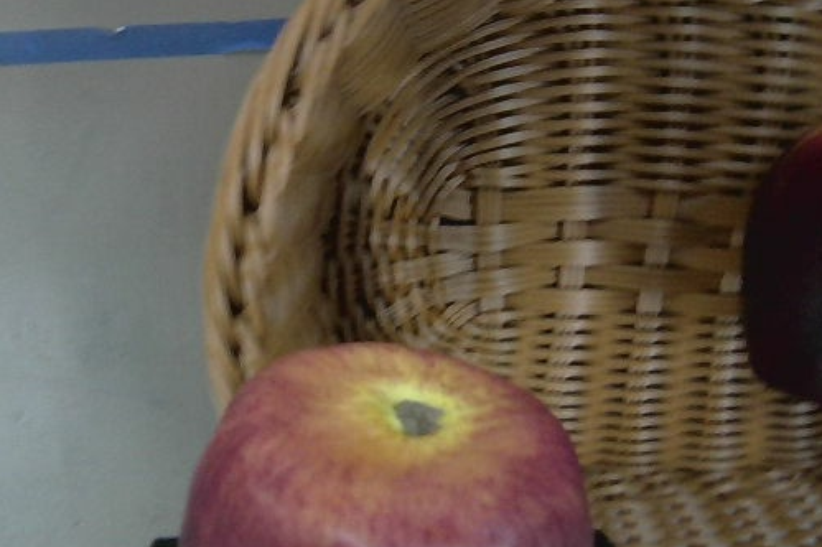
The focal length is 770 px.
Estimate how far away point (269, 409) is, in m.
0.178
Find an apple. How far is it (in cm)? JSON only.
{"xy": [386, 531], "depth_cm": 14.7}
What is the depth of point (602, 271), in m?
0.270
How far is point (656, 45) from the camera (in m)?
0.250
